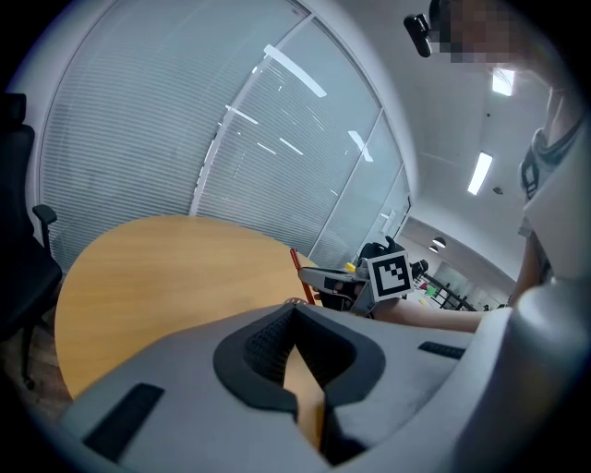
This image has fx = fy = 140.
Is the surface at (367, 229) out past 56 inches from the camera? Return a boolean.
true
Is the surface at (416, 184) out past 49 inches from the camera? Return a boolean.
true
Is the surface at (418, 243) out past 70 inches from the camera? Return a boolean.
true
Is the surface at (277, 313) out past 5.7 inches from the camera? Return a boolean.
false
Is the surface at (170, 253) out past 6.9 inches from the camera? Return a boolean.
true
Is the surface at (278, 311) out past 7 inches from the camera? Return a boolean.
false
